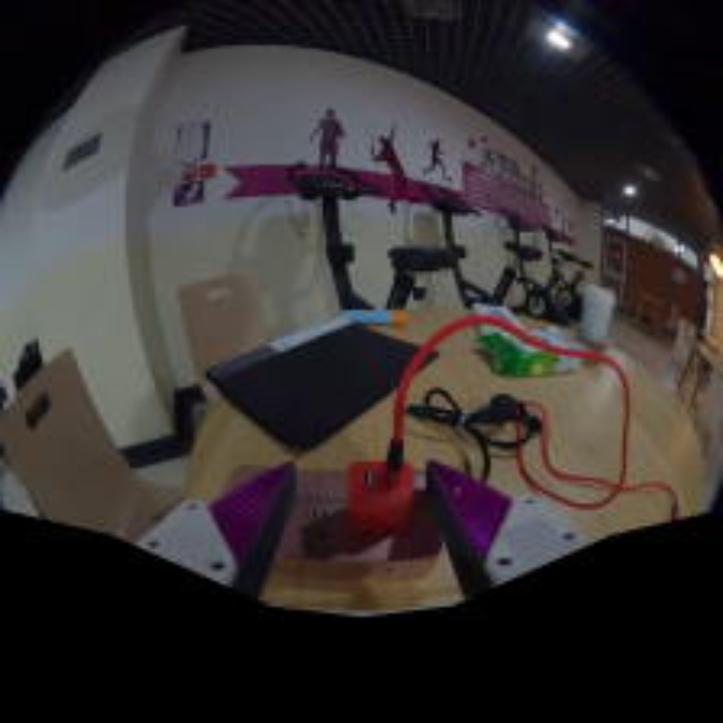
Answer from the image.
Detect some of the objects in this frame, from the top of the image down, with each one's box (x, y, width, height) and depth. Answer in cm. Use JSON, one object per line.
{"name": "black exercise bike", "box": [287, 161, 178, 149], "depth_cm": 127.9}
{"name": "black exercise bike", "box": [500, 210, 71, 116], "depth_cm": 275.3}
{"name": "black exercise bike", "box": [555, 252, 39, 71], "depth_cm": 332.4}
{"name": "beige chair", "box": [178, 271, 90, 129], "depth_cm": 107.0}
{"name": "blue orange marker", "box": [342, 310, 65, 16], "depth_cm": 61.8}
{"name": "black mat", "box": [207, 323, 213, 129], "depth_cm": 36.7}
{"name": "green plastic packet", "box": [478, 332, 106, 46], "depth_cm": 41.9}
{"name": "black coiled cable", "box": [407, 387, 135, 97], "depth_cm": 28.1}

